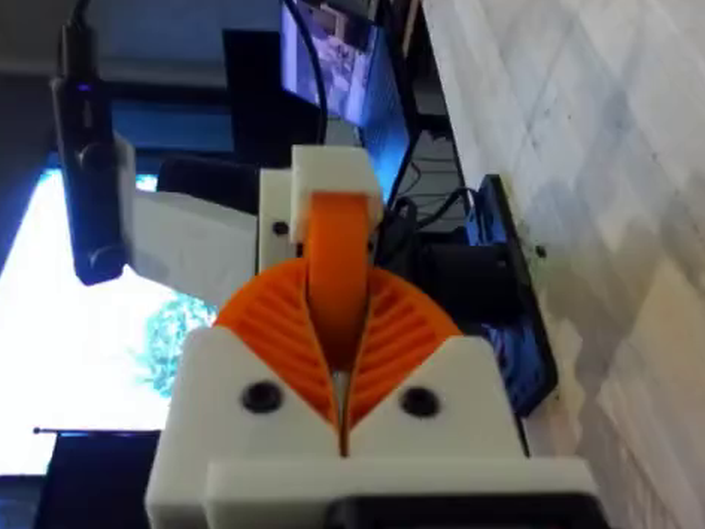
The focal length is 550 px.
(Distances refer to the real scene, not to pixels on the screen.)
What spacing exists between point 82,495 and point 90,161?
2.134 m

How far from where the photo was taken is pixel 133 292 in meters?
3.154

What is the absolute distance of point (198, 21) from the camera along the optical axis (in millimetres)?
3286

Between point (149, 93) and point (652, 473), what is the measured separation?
3.807 meters

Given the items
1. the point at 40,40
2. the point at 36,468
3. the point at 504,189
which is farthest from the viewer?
the point at 40,40

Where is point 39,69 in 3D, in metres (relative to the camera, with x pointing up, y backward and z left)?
(1.355, -3.673, 2.168)

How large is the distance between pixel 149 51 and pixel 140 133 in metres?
0.521

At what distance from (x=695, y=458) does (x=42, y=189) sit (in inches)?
150.51

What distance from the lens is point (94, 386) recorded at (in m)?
2.808

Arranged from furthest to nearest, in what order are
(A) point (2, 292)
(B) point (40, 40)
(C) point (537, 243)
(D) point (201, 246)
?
(B) point (40, 40), (A) point (2, 292), (C) point (537, 243), (D) point (201, 246)

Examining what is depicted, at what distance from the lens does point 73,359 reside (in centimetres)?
285.4

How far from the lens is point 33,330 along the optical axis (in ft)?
9.456

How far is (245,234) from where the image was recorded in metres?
0.293

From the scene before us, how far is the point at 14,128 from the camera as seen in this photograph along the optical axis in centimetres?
354.7

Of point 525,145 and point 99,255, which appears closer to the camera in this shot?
point 99,255

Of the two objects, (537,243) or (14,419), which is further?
(14,419)

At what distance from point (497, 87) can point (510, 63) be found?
0.109 ft

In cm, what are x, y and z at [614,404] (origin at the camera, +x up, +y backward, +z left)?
(-7.7, -30.6, -14.4)

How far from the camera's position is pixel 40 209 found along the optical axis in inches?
130.01

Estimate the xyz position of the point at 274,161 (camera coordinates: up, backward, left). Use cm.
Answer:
(42.5, -223.2, 32.1)

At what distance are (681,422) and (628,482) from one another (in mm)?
57

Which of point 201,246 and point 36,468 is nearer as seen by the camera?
point 201,246

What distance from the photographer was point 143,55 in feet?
11.247
